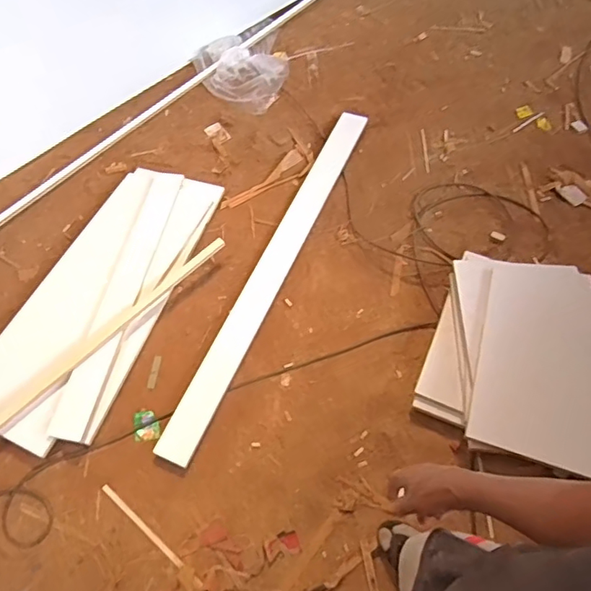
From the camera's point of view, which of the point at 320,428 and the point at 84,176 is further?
the point at 84,176

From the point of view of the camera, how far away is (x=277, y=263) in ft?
5.413

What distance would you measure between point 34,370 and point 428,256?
1.268 meters

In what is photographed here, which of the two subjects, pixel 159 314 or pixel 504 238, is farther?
pixel 504 238

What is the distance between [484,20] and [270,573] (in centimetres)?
229.1

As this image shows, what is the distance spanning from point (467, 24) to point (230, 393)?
6.320 ft

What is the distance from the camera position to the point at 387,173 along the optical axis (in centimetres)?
188.1

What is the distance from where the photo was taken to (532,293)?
1.560m

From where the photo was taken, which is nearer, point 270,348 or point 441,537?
point 441,537

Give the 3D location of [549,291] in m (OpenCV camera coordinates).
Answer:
(0.737, -0.011, 1.548)

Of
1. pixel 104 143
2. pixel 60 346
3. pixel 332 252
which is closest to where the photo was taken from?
pixel 60 346

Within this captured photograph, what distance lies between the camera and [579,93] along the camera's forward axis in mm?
2127

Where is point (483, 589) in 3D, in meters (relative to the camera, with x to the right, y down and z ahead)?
(0.132, 0.207, 0.370)

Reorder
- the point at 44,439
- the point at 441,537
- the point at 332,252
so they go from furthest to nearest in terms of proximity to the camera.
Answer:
the point at 332,252 > the point at 44,439 > the point at 441,537

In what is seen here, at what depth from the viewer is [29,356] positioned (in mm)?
1453

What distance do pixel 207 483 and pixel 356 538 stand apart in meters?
0.396

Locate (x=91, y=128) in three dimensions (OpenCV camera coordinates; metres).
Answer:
(-0.835, -0.684, 2.036)

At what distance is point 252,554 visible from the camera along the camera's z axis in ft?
4.066

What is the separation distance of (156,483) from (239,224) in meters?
0.859

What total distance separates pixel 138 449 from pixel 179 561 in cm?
30.2

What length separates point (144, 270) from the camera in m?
1.592

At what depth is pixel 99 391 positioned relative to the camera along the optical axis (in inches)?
55.56

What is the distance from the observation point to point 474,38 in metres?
2.225
